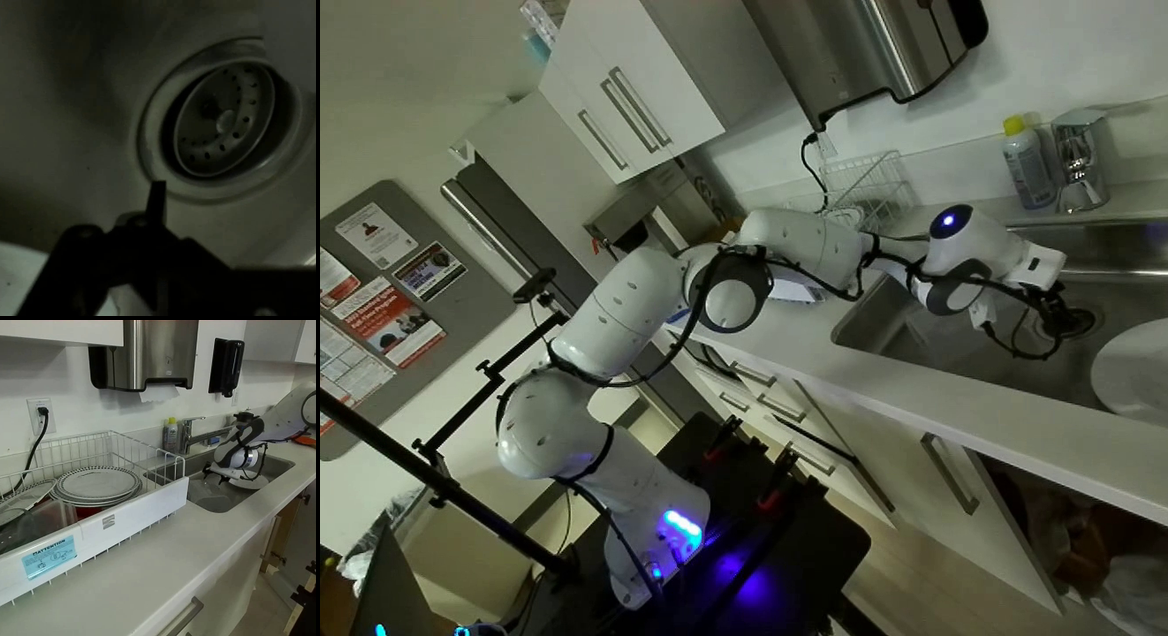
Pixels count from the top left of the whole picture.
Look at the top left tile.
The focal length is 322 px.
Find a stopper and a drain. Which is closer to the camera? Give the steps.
Stopper: pixel (225, 122), depth ≈ 18.6 cm
Drain: pixel (212, 189), depth ≈ 21.7 cm
Compare the depths: 18.6 < 21.7
Answer: stopper
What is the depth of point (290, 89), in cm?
18.2
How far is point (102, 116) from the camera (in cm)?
15.9
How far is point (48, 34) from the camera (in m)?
0.128
